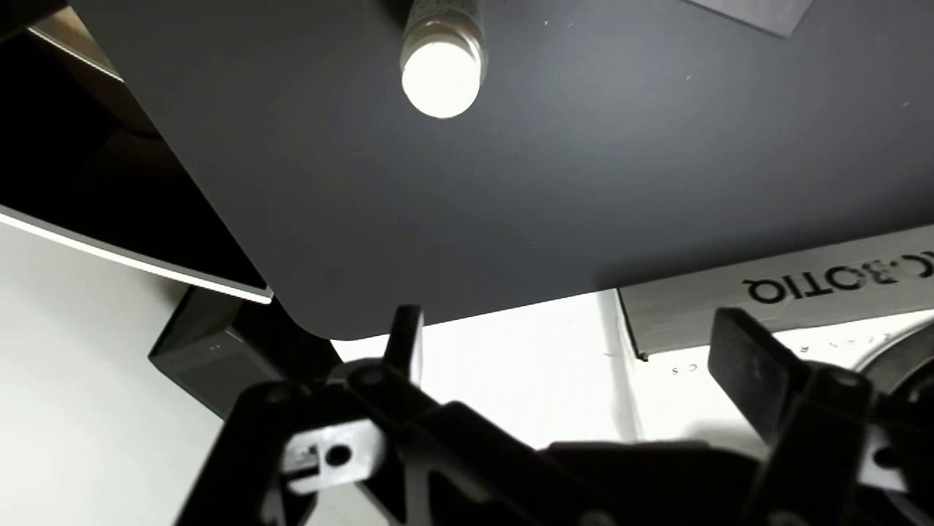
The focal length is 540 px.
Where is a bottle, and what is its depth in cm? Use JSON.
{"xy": [442, 61], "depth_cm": 27.4}
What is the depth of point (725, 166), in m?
0.434
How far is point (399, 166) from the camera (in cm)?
43.3
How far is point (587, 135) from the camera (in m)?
0.416
